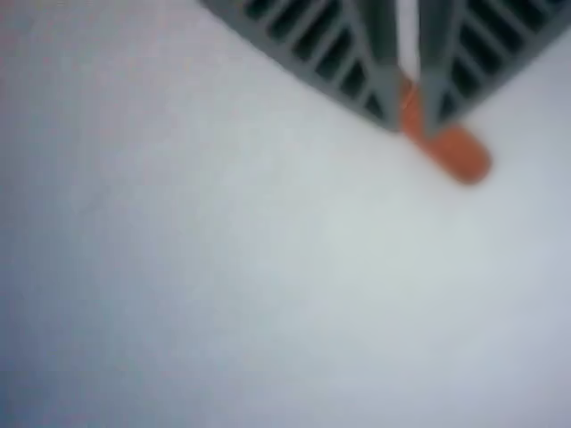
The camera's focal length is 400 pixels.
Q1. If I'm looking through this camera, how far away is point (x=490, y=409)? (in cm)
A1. Around 14.2 cm.

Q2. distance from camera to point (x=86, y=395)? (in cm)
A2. Around 16.8 cm.

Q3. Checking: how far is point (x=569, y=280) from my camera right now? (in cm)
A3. Around 15.6 cm.

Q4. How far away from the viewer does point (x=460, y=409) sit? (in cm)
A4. Around 14.4 cm.

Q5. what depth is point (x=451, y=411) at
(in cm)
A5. Around 14.4 cm.

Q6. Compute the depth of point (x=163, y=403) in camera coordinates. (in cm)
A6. Around 16.1 cm.

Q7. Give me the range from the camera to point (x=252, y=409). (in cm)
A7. Around 15.5 cm.

